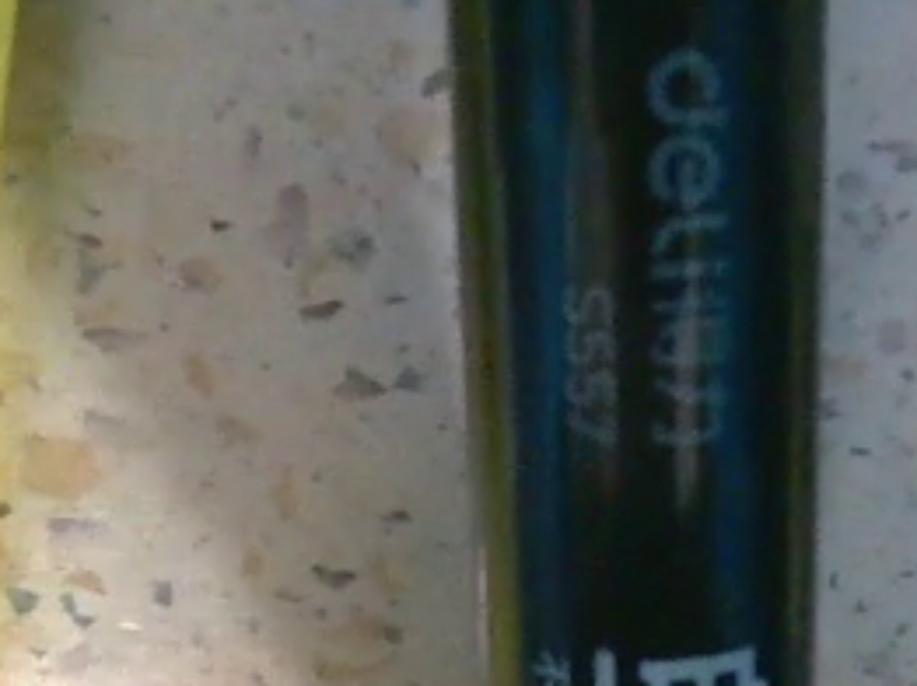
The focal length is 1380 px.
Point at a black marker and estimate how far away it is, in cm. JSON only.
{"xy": [635, 292], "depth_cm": 5.1}
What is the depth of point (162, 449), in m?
0.078
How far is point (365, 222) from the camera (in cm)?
7.4
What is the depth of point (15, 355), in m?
0.075
